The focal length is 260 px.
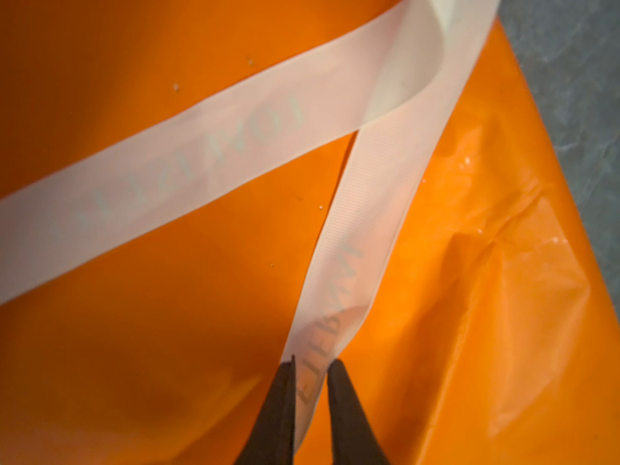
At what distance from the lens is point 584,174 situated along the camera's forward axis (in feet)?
0.463

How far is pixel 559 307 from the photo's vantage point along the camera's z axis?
0.328 feet

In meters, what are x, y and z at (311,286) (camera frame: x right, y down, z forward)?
(0.001, 0.018, 0.096)

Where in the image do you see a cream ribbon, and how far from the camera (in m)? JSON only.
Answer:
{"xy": [171, 160], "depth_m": 0.078}

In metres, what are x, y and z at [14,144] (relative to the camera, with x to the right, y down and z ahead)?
(-0.080, -0.022, 0.069)

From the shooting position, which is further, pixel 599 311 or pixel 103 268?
pixel 599 311

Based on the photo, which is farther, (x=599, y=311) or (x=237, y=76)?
(x=599, y=311)

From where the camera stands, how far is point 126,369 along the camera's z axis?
0.089m

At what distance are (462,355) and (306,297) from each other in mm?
62

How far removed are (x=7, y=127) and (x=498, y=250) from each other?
0.512 feet

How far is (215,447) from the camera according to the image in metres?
0.099

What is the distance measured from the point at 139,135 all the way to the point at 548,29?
0.578 feet

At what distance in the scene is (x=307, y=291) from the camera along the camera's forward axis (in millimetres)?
96

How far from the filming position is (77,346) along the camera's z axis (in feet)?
0.277

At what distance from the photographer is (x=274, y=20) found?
0.074m

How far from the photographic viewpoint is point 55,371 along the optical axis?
8.5cm

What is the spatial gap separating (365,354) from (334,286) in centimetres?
3.1
